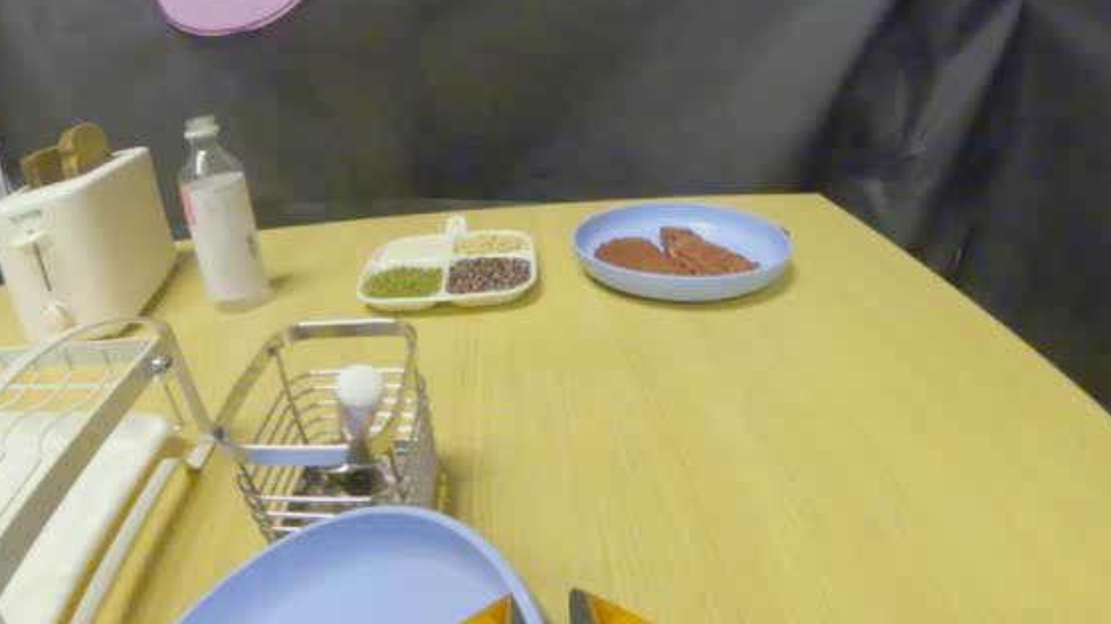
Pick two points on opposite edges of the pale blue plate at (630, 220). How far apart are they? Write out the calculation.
Actual size ≈ 20.6 cm
Opposite edges: (577, 252), (791, 252)
Size in pixels = 791 - 577 = 214 px
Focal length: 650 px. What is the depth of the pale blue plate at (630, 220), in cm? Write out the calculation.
Distance from the camera = focal length × actual size / size in pixels = 650 × 20.6 / 214 = 62.6 cm
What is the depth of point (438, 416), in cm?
41.1
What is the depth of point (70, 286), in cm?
47.5
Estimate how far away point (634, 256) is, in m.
0.596
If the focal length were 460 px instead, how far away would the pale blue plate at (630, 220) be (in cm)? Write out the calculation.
Distance from the camera = focal length × actual size / size in pixels = 460 × 20.6 / 214 = 44.3 cm
